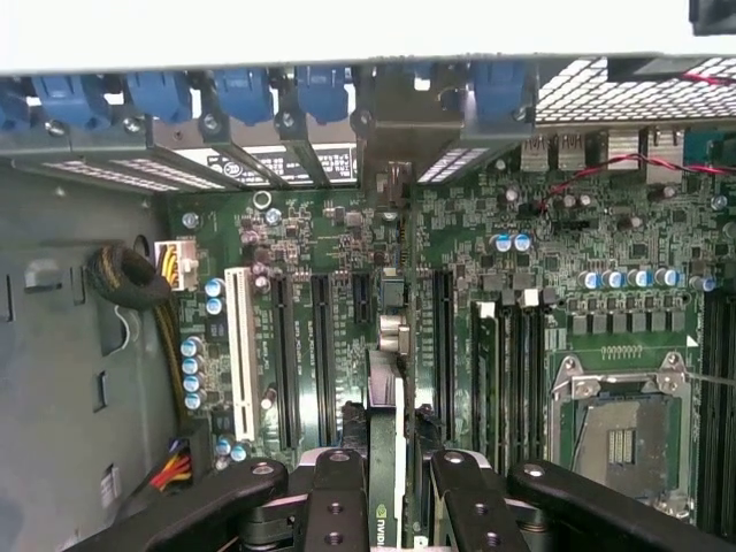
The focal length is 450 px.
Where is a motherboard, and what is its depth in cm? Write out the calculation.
Location: (537, 319)
Opposite edges: (184, 375), (708, 332)
Apparent size = √((708 − 184)² + (375 − 332)²) = 526 px
Real size ≈ 27.6 cm
Distance = focal length × real size ÷ apparent size = 450 × 27.6 ÷ 526 = 23.6 cm
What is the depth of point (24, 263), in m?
0.139
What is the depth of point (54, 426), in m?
0.150
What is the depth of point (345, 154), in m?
0.148
